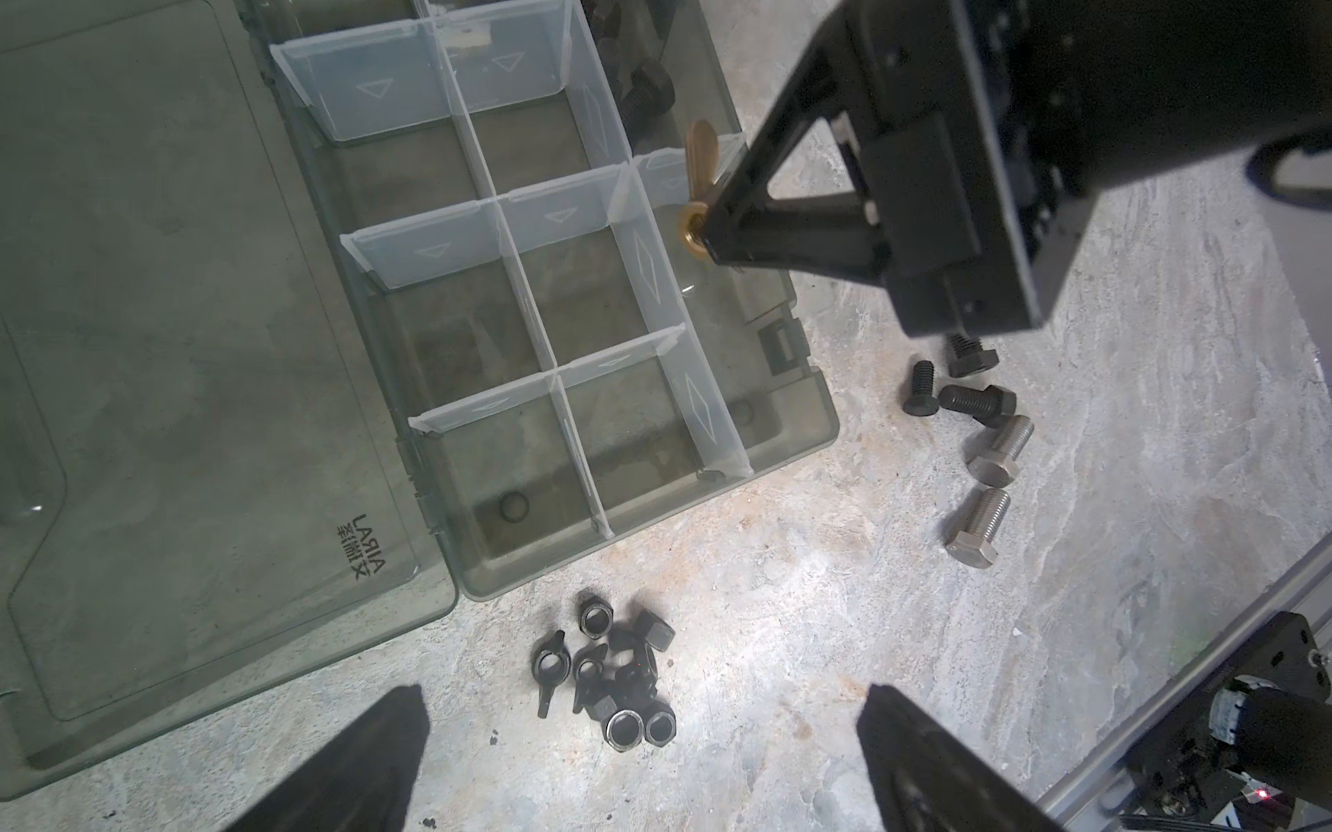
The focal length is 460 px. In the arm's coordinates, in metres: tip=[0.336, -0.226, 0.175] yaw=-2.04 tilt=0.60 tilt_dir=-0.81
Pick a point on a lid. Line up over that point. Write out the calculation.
Lid: at (181, 324)
Spot straight below the gripper: (571, 567)
Offset right in the picture ~ -0.183 m
Offset up in the picture ~ 0.113 m
Picture right, in the arm's axes = (cos(yaw), sin(yaw)) = (cos(-2.04), sin(-2.04)) = (-0.452, -0.892)
Picture up, in the arm's axes = (-sin(yaw), cos(yaw)) = (0.892, -0.452)
Move = offset right * picture right + offset up * picture up = -0.183 * (-0.452, -0.892) + 0.113 * (0.892, -0.452) = (0.184, 0.112) m
New position = tip + move = (0.336, -0.226) + (0.184, 0.112) = (0.520, -0.114) m
Distance to move = sqrt(0.184**2 + 0.112**2) = 0.215 m
Lined up already (within 0.02 m)? 0.215 >= 0.02, so no
